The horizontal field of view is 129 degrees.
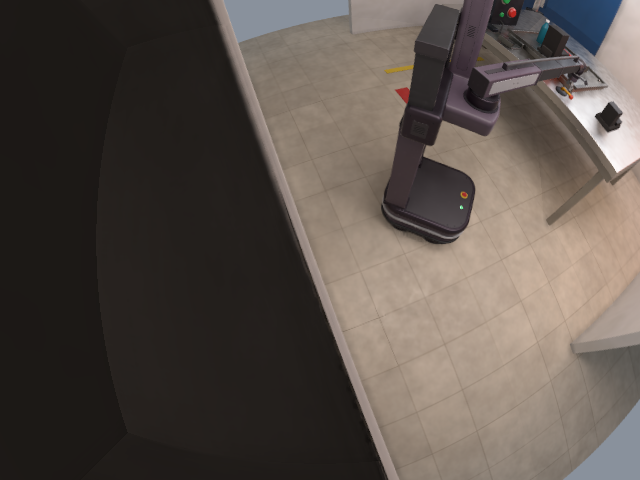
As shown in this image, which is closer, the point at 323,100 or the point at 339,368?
the point at 339,368

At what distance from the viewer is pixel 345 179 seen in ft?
6.746

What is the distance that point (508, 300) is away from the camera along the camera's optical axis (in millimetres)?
1589

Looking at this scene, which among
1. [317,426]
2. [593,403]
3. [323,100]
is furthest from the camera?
[323,100]

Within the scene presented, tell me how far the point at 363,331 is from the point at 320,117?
70.14 inches

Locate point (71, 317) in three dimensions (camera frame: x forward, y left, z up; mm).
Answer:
(56, 70, -22)

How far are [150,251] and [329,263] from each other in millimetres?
1721

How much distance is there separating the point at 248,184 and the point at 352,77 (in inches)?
100.84

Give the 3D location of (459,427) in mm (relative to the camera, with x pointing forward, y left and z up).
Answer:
(1330, -851, -1144)

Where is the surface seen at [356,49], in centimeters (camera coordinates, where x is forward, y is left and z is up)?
(274.8, -41.9, 218.7)

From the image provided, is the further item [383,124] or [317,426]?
[383,124]

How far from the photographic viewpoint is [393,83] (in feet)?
8.032

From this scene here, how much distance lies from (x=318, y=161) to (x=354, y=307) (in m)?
1.134

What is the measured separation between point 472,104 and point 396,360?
4.618 feet

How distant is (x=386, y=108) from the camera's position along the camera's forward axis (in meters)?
2.312

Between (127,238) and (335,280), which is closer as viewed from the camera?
(127,238)

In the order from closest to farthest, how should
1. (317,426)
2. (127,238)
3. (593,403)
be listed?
(127,238) → (317,426) → (593,403)

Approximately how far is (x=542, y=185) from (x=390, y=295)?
1.675m

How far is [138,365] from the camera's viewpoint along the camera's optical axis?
7.8 centimetres

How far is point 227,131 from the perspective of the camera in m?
0.471

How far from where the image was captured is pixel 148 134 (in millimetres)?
145

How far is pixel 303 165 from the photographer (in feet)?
7.033

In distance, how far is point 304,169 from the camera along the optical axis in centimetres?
212.8
